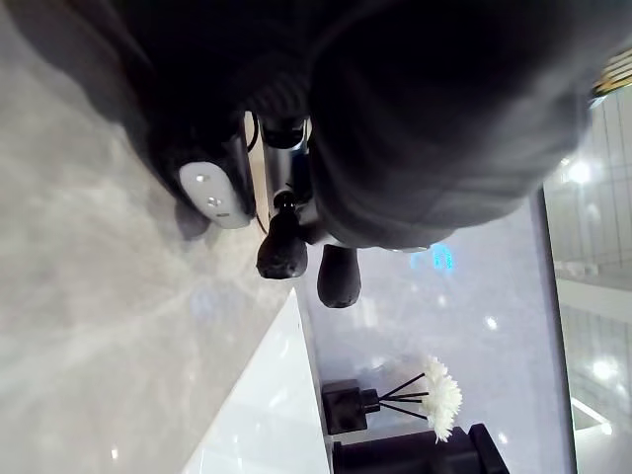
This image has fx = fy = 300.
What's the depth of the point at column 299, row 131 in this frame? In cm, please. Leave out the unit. 10
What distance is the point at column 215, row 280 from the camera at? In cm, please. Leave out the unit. 13
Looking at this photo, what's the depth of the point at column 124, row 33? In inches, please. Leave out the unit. 3
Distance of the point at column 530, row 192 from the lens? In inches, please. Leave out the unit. 3
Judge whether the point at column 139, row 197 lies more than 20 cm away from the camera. No.
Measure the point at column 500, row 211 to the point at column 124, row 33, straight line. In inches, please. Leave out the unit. 4
